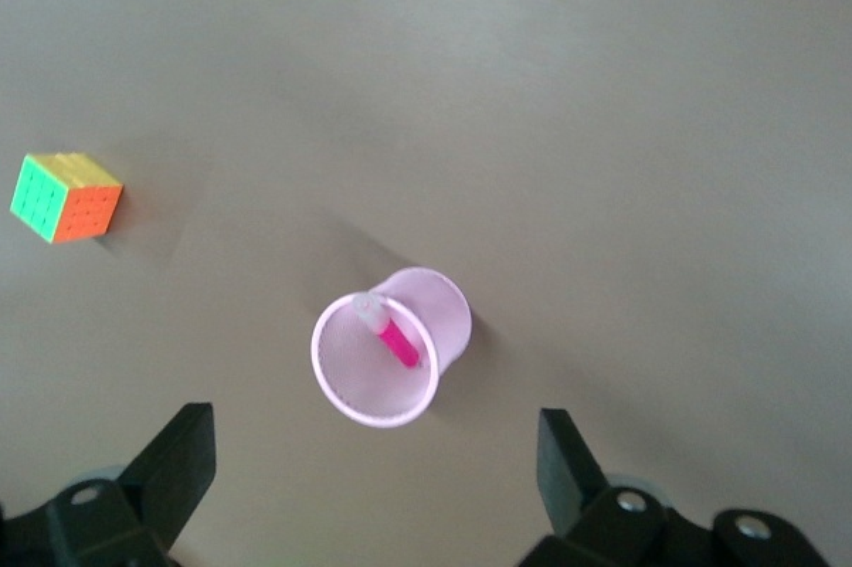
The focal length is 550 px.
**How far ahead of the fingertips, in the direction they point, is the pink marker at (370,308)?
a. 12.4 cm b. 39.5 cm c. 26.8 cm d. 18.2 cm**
d

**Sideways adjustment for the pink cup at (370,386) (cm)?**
left: 1.9 cm

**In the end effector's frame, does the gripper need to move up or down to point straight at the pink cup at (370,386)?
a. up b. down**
b

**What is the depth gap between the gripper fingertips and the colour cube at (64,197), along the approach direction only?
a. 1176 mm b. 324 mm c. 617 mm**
b

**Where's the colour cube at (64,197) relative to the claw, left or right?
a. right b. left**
b

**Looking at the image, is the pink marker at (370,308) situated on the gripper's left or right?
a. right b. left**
b

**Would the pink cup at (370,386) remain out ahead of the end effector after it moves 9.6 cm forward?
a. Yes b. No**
a

